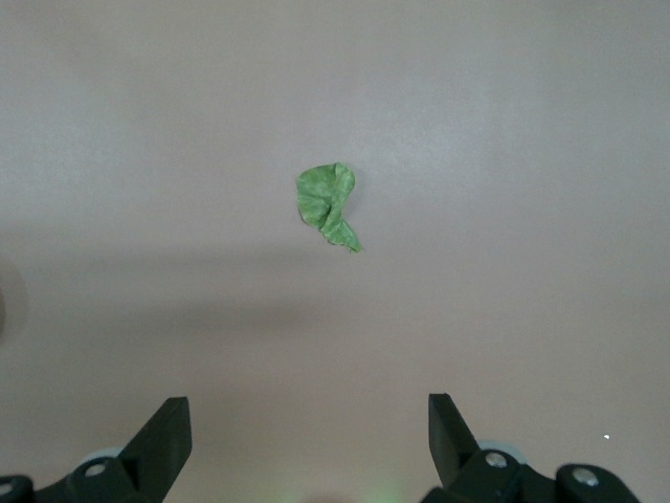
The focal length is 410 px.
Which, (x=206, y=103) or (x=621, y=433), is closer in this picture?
(x=206, y=103)

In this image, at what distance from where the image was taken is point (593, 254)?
62.8 centimetres

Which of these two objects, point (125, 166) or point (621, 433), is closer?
point (125, 166)

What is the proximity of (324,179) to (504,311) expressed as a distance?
35.4 cm

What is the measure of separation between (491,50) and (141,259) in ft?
2.016

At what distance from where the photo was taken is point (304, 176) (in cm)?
61.2

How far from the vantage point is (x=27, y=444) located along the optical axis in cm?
69.3

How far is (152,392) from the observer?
2.219ft

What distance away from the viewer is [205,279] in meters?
0.642

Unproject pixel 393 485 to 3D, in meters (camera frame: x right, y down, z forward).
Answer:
(0.097, 0.406, 0.702)

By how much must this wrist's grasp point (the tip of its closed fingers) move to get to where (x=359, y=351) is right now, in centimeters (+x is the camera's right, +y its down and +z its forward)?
(4.6, 10.0, 49.6)

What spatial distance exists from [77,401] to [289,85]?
626 millimetres

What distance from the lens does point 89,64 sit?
23.23 inches

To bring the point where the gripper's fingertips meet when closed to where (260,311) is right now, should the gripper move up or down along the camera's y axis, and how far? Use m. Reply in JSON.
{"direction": "down", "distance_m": 0.034}

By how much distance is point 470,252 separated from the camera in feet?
2.068

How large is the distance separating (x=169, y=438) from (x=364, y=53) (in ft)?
1.899

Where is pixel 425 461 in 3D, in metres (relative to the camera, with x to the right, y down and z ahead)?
(0.151, 0.359, 0.693)

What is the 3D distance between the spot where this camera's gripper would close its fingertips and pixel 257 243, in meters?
0.488

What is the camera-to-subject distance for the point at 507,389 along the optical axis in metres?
0.668

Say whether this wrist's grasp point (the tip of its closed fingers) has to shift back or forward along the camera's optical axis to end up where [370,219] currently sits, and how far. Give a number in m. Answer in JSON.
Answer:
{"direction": "forward", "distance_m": 0.460}

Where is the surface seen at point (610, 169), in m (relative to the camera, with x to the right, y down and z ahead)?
(0.413, -0.127, 0.606)

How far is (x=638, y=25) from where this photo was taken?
1.878 ft

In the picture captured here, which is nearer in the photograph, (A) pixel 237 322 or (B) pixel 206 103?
(B) pixel 206 103

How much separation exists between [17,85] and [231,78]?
0.320m

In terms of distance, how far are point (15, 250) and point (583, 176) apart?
892mm
